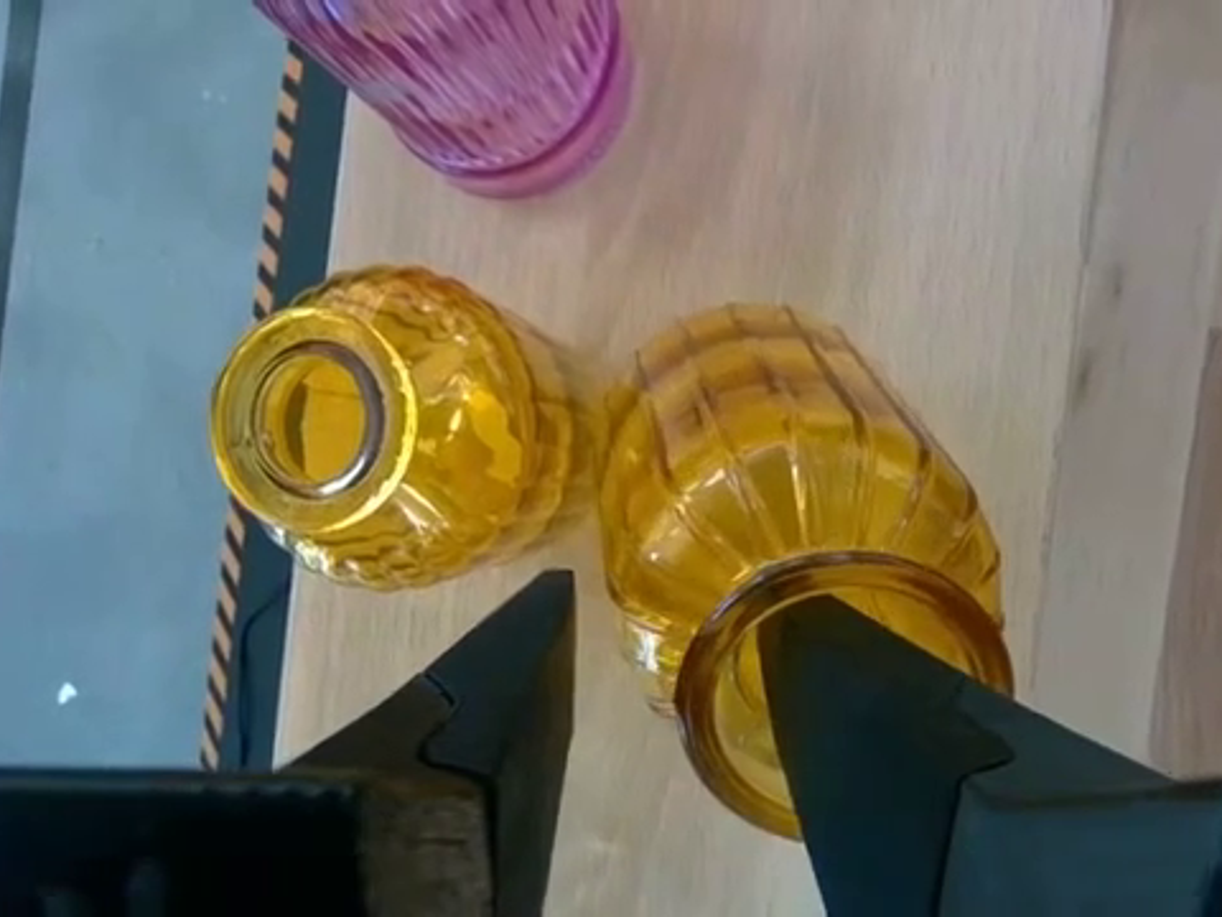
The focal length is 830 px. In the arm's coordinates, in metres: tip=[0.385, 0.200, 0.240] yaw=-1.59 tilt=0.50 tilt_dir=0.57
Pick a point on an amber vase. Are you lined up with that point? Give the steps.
Amber vase: at (798, 584)
Spot straight below the gripper: (679, 609)
Error right in the picture ~ 0.016 m
Error up in the picture ~ 0.004 m
Picture right, in the arm's axes = (cos(yaw), sin(yaw)) = (cos(-1.59), sin(-1.59)) = (-0.019, -1.000)
Picture up, in the arm's axes = (-sin(yaw), cos(yaw)) = (1.000, -0.019)
Move = error right * picture right + error up * picture up = 0.016 * (-0.019, -1.000) + 0.004 * (1.000, -0.019) = (0.004, -0.016) m
Target = tip + move = (0.385, 0.200) + (0.004, -0.016) = (0.389, 0.184) m
Distance to move = sqrt(0.004**2 + (-0.016)**2) = 0.016 m
Lined up (within 0.02 m)? 0.016 < 0.02, so yes
